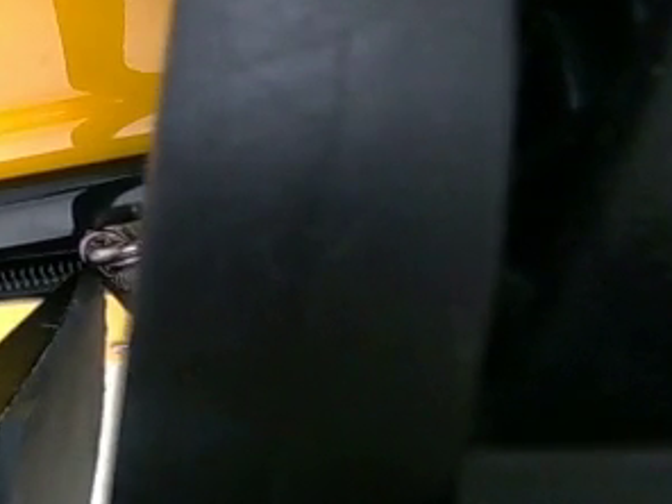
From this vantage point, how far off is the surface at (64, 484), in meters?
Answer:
0.106
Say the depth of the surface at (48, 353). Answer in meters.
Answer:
0.102
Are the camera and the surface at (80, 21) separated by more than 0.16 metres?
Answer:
No
